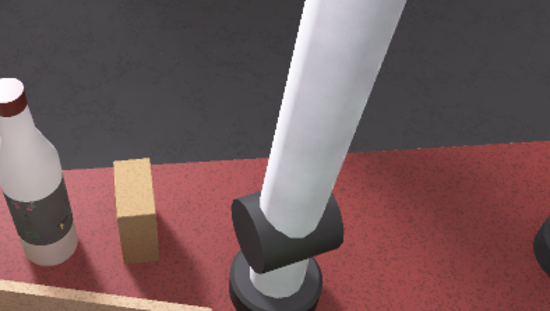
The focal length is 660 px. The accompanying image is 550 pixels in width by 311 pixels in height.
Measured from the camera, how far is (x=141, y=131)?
2005mm

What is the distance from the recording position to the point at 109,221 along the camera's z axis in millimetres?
722

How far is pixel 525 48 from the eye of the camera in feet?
7.887

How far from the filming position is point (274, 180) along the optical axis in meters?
0.515

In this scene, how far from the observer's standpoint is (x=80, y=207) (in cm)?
73.0

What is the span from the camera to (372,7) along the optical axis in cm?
36.0

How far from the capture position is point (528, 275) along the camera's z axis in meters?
0.735
